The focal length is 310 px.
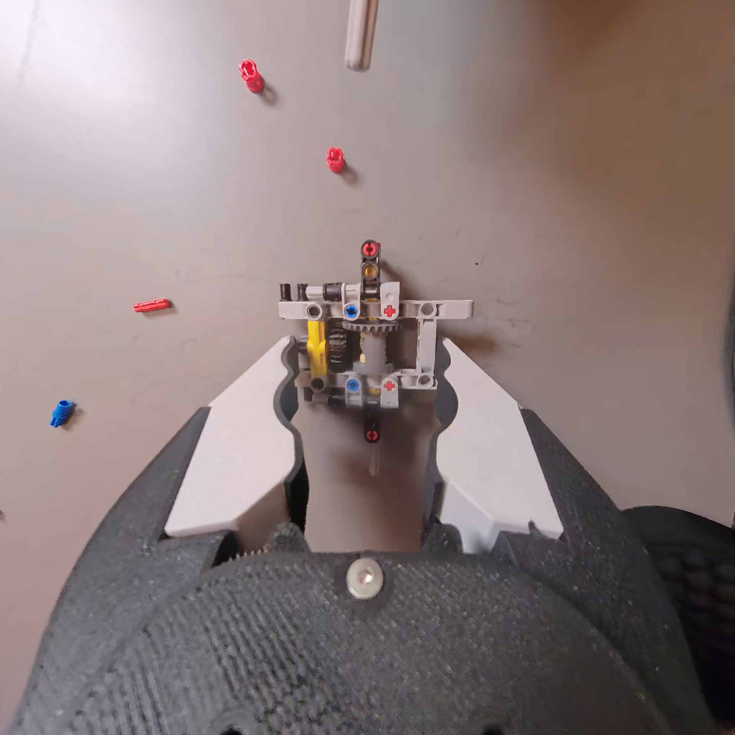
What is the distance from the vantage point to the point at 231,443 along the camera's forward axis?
0.079 m

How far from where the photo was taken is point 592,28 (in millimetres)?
130

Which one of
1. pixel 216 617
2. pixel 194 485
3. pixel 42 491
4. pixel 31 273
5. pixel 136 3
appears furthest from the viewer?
pixel 42 491

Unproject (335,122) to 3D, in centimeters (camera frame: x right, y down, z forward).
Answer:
(-1.4, -10.8, 13.5)

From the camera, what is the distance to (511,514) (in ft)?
0.210

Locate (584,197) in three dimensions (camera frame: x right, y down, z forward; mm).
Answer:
(102, -80, 145)

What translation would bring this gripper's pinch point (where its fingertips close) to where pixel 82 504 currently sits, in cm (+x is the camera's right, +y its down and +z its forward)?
(-16.0, 9.1, 2.1)

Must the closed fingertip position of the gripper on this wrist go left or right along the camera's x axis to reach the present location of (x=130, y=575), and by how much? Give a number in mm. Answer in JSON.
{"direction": "left", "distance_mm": 41}

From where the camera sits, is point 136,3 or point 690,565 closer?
point 136,3

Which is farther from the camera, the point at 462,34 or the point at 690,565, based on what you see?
the point at 690,565

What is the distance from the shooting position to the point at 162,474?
71mm

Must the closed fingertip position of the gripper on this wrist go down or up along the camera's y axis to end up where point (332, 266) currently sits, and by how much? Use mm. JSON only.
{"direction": "up", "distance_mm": 34}

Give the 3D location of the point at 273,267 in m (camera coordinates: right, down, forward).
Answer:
(-0.045, -0.048, 0.149)

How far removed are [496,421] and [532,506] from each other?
2.6 cm

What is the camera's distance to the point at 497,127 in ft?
0.452

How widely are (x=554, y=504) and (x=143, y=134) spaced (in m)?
0.201

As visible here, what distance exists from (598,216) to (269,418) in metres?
0.173

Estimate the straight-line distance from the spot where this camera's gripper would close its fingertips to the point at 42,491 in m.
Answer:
0.199

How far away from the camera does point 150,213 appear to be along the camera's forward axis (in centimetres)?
14.1

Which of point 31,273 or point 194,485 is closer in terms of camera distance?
point 194,485

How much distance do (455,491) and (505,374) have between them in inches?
4.44

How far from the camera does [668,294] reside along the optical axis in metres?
0.157

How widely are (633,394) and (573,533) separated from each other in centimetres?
15.1

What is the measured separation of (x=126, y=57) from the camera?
0.127 metres

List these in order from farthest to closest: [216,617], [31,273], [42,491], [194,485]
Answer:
1. [42,491]
2. [31,273]
3. [194,485]
4. [216,617]

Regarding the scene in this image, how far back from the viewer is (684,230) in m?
0.150

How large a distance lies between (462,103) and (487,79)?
0.014 m
